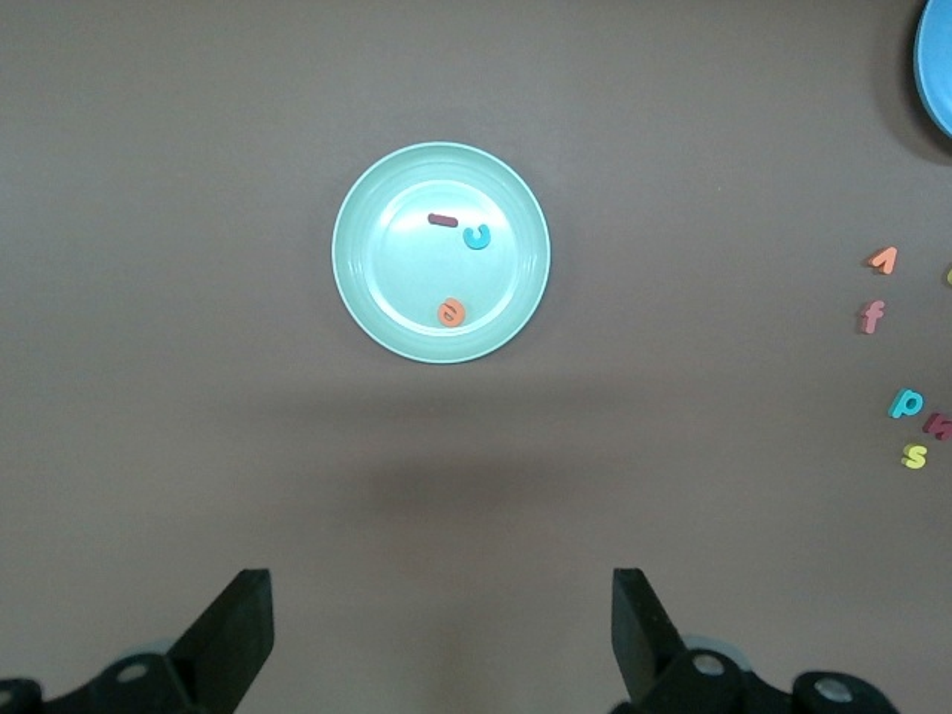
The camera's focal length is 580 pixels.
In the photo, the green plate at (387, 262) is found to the left of the gripper.
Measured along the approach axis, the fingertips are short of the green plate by 0.387m.
